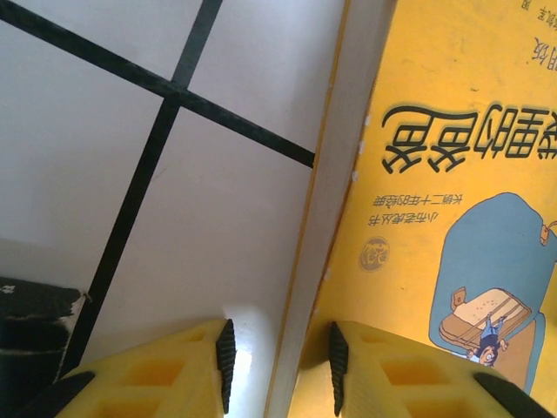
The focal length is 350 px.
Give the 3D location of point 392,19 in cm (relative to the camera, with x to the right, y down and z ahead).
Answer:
(2.5, -4.2, 7.5)

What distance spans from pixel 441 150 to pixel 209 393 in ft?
0.26

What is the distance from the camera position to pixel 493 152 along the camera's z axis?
98mm

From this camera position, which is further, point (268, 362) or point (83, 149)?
point (268, 362)

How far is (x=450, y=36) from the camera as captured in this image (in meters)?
0.08

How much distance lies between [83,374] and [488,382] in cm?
7.4

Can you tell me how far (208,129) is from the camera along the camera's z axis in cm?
8.3

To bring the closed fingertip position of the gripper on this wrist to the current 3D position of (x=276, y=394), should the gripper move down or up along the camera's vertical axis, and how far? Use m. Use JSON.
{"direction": "down", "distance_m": 0.020}

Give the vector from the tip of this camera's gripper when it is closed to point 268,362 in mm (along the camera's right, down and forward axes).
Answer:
(-4, 11, 10)

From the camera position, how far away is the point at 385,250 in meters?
0.09

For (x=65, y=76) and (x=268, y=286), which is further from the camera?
(x=268, y=286)

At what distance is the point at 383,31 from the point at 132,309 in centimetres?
8.8

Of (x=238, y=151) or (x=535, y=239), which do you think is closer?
(x=238, y=151)

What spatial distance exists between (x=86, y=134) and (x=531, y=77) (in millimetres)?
117

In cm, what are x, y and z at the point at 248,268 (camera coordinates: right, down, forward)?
(-0.8, 1.6, 9.4)

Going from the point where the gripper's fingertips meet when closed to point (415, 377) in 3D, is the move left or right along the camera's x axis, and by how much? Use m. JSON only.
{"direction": "right", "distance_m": 0.027}

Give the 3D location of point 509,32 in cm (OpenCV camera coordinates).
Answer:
(6.2, -4.7, 9.0)

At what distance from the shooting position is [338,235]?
8.4 cm

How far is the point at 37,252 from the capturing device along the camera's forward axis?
0.241 ft

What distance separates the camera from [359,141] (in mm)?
80

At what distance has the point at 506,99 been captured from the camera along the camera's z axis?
0.10 m

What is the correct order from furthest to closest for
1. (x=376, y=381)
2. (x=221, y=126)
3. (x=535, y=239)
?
(x=535, y=239) > (x=221, y=126) > (x=376, y=381)

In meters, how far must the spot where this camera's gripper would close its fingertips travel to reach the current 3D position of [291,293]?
0.01

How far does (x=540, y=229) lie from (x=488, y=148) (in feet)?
0.14

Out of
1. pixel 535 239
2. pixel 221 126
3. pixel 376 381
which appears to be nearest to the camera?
pixel 376 381

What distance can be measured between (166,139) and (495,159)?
91 millimetres

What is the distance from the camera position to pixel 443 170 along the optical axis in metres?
0.09
